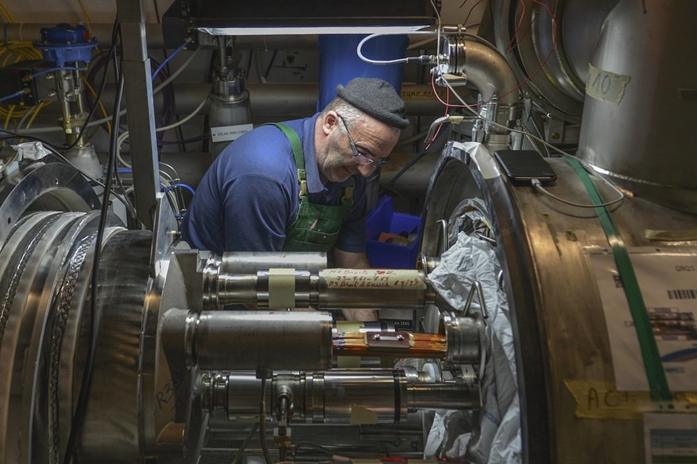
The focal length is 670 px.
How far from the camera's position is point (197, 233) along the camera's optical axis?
2.11 meters

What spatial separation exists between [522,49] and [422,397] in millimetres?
1014

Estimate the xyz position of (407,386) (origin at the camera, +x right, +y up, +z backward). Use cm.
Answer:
(9, -24, -106)

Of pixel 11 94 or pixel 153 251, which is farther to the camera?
pixel 11 94

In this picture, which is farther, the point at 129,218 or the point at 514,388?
the point at 129,218

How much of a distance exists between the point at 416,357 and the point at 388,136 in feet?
3.50

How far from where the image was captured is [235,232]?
1.96 m

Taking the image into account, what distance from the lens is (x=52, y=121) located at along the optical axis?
248cm

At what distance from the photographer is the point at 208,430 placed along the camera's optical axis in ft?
4.65

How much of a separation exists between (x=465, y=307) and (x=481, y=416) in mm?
193

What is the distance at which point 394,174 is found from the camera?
8.69 feet

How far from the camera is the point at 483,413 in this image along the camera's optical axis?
1.03m

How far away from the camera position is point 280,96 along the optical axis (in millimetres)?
2553

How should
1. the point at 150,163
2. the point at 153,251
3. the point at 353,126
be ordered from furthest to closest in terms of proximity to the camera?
the point at 353,126, the point at 150,163, the point at 153,251

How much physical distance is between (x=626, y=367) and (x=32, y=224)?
2.96 feet

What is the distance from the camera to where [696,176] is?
0.96m

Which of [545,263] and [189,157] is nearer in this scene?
[545,263]

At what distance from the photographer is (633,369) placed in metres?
0.85

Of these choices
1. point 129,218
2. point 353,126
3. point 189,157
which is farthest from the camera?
point 189,157

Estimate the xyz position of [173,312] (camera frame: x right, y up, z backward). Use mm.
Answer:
(-271, -124, -1018)

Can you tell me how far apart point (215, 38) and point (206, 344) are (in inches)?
57.4

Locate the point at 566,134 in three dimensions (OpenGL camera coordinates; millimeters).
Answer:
(564, 252, -1774)

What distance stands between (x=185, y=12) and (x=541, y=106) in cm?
95
